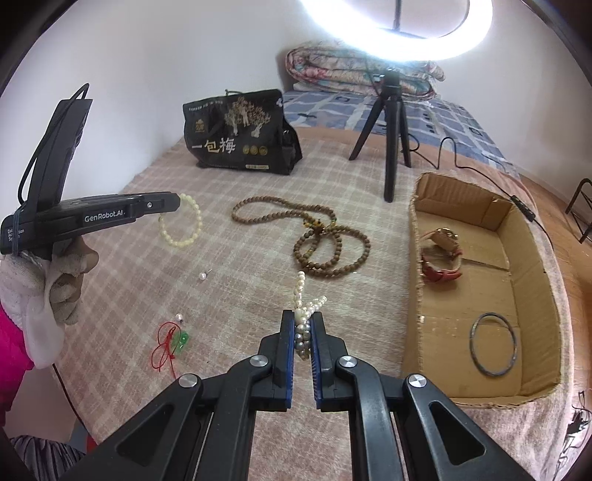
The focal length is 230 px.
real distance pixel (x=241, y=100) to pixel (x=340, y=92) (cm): 83.9
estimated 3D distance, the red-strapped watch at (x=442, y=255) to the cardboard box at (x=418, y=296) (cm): 12.2
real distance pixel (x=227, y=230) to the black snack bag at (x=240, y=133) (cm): 19.1
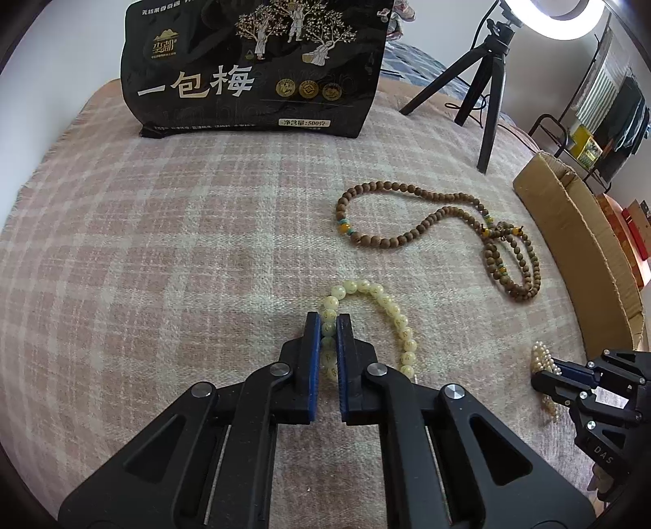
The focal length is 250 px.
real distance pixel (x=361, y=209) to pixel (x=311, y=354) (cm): 11.4
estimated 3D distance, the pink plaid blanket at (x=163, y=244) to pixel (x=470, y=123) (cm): 47.0
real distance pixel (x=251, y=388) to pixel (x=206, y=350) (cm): 5.4
